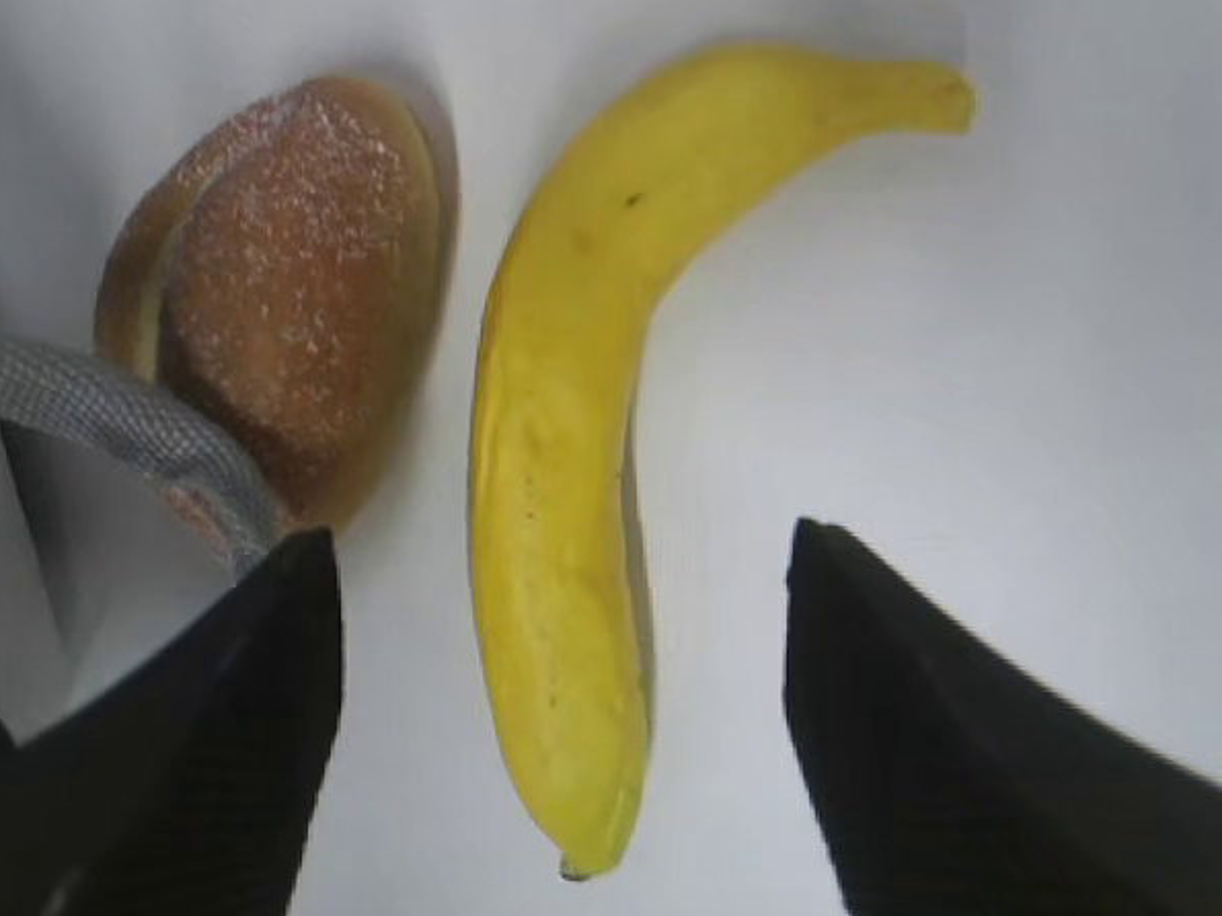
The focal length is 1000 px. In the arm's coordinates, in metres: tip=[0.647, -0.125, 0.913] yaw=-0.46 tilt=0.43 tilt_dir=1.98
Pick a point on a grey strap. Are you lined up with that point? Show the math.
Grey strap: at (74, 397)
Going straight down, the gripper lands at: (726, 417)
Gap right in the picture ≈ -0.106 m
Gap up in the picture ≈ 0.013 m
Picture right, in the arm's axes = (cos(yaw), sin(yaw)) = (cos(-0.46), sin(-0.46)) = (0.896, -0.444)
Picture up, in the arm's axes = (-sin(yaw), cos(yaw)) = (0.444, 0.896)
Move = gap right × picture right + gap up × picture up = -0.106 × (0.896, -0.444) + 0.013 × (0.444, 0.896) = (-0.089, 0.059) m
Target = tip + move = (0.647, -0.125) + (-0.089, 0.059) = (0.558, -0.066) m
Distance to move = √((-0.089)² + 0.059²) = 0.107 m
Lined up (within 0.02 m)? 0.107 ≥ 0.02, so no
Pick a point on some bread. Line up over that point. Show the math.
Bread: at (270, 288)
Going straight down, the gripper lands at: (726, 417)
Gap right in the picture ≈ -0.083 m
Gap up in the picture ≈ 0.033 m
Picture right, in the arm's axes = (cos(yaw), sin(yaw)) = (cos(-0.46), sin(-0.46)) = (0.896, -0.444)
Picture up, in the arm's axes = (-sin(yaw), cos(yaw)) = (0.444, 0.896)
Move = gap right × picture right + gap up × picture up = -0.083 × (0.896, -0.444) + 0.033 × (0.444, 0.896) = (-0.060, 0.066) m
Target = tip + move = (0.647, -0.125) + (-0.060, 0.066) = (0.587, -0.059) m
Distance to move = √((-0.060)² + 0.066²) = 0.089 m
Already lined up (within 0.02 m)? 0.089 ≥ 0.02, so no
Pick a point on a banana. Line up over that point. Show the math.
Banana: at (662, 171)
Going straight down, the gripper lands at: (726, 417)
Gap right in the picture ≈ -0.010 m
Gap up in the picture ≈ 0.056 m
Picture right, in the arm's axes = (cos(yaw), sin(yaw)) = (cos(-0.46), sin(-0.46)) = (0.896, -0.444)
Picture up, in the arm's axes = (-sin(yaw), cos(yaw)) = (0.444, 0.896)
Move = gap right × picture right + gap up × picture up = -0.010 × (0.896, -0.444) + 0.056 × (0.444, 0.896) = (0.016, 0.055) m
Target = tip + move = (0.647, -0.125) + (0.016, 0.055) = (0.663, -0.070) m
Distance to move = √(0.016² + 0.055²) = 0.057 m
Already lined up (within 0.02 m)? 0.057 ≥ 0.02, so no
